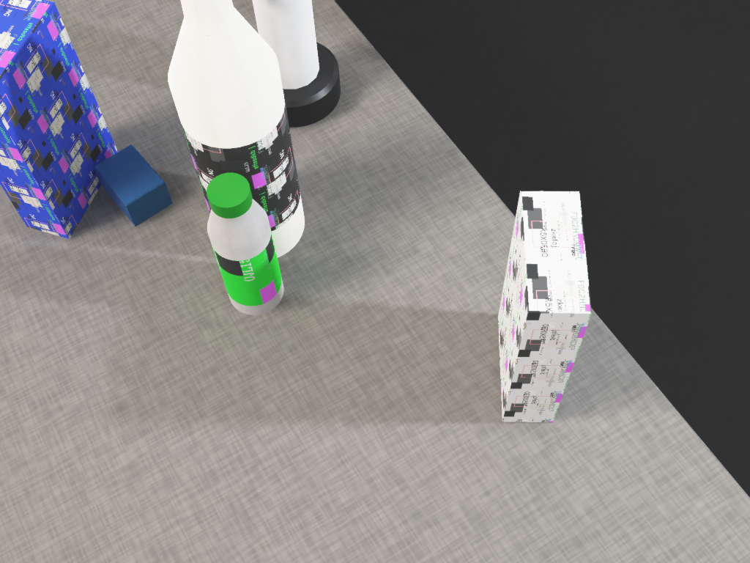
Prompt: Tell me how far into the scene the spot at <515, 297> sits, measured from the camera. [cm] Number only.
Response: 61.6

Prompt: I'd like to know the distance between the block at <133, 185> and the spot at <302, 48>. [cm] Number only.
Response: 18.4

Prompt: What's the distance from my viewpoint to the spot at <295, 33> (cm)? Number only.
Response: 77.0

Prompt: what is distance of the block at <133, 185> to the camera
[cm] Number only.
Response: 77.9

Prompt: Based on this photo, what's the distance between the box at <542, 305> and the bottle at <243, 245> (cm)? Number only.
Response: 22.8

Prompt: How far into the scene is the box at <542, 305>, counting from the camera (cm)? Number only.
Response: 55.0

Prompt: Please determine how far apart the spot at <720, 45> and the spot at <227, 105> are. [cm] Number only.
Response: 157.3

